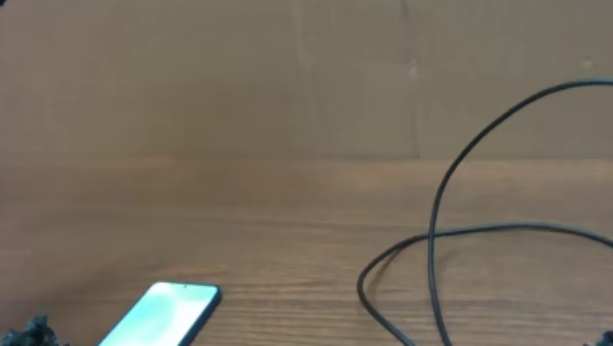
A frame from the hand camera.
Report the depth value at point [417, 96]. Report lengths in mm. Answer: 640
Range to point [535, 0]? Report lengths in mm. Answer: 543
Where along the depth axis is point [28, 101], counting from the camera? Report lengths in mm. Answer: 911
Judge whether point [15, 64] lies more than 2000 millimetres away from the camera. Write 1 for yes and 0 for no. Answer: 0
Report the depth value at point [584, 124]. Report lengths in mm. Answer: 577
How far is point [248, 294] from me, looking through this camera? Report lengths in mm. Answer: 485
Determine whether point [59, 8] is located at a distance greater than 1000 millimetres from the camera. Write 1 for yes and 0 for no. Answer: 0
